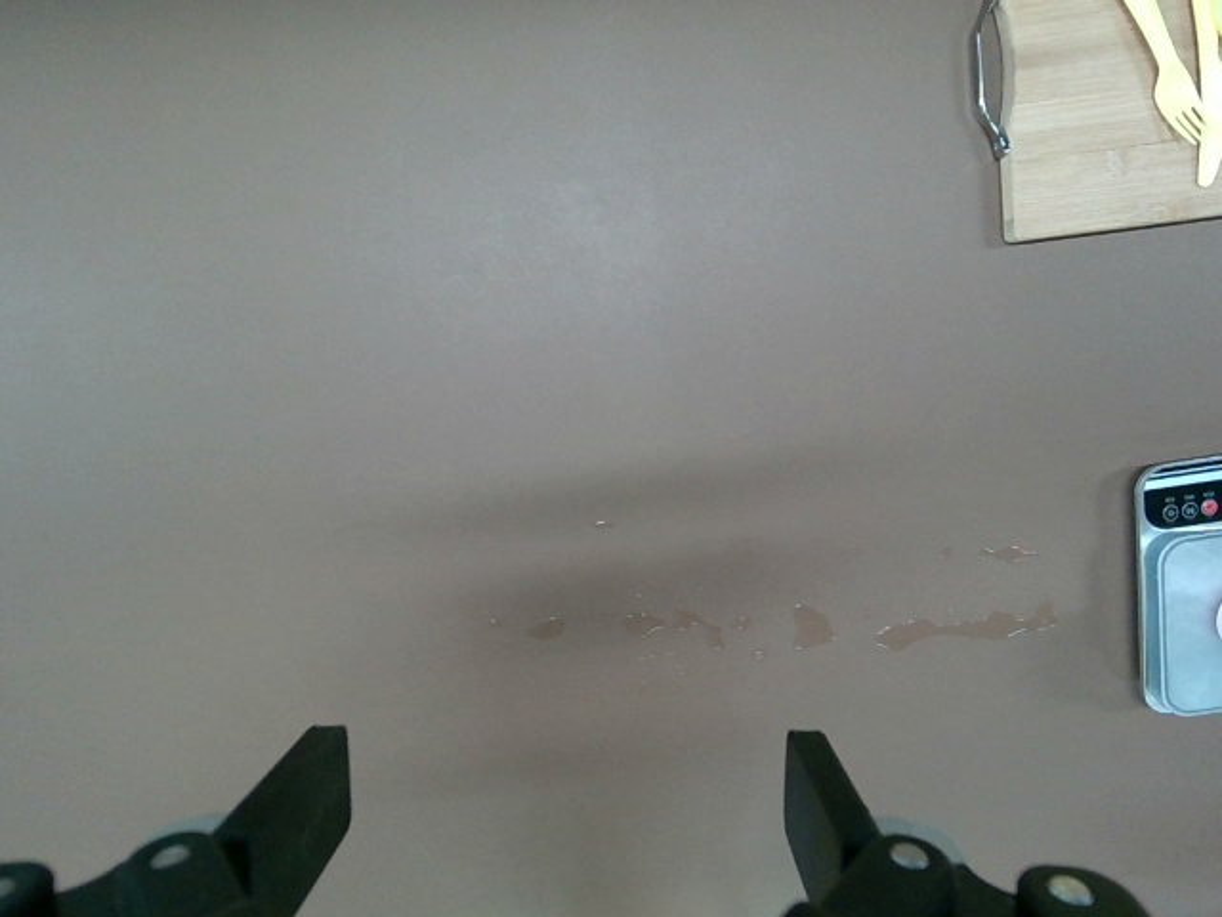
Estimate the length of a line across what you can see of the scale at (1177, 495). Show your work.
Real span ≈ 19.3 cm
Edge pixels: (1178, 463), (1178, 713)
Span in pixels = 713 − 463 = 250 px
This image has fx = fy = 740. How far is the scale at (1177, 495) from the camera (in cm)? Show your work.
Depth = focal length × real span ÷ span in pixels = 740 × 19.3 ÷ 250 = 57.1 cm
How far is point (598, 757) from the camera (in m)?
0.604
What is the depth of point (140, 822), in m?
0.611
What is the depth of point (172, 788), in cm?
60.6
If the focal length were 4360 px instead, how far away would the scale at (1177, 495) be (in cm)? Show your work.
Depth = focal length × real span ÷ span in pixels = 4360 × 19.3 ÷ 250 = 336.6 cm
